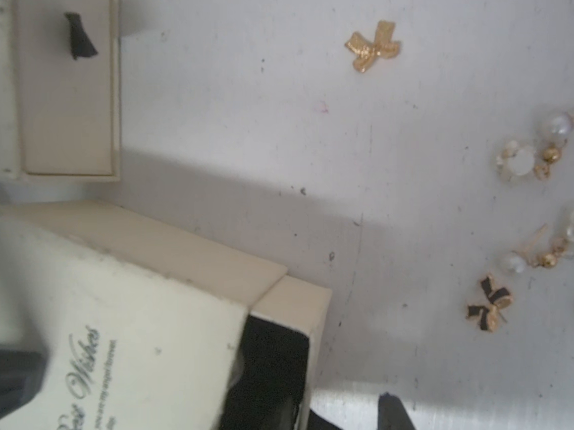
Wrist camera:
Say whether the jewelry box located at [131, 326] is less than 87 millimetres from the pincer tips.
Yep
